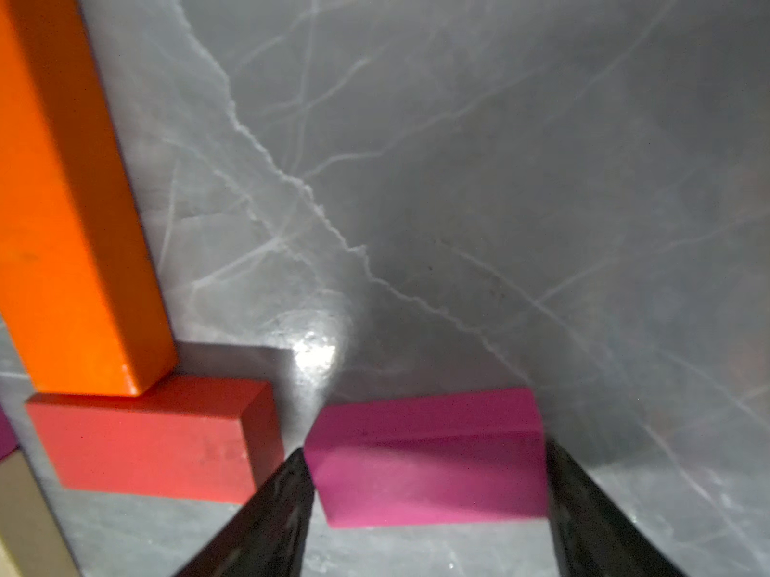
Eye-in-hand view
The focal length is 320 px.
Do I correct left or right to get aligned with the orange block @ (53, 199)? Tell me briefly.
The side of the gripper that the orange block @ (53, 199) is on is the left.
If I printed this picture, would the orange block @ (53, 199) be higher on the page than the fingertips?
Yes.
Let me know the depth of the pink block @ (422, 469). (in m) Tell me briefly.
The estimated depth of the pink block @ (422, 469) from the camera is 0.083 m.
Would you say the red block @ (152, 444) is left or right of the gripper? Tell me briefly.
Relative to my fingers, the red block @ (152, 444) is on my left.
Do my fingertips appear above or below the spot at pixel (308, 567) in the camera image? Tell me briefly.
In the camera image, the fingertips are above the spot at pixel (308, 567).
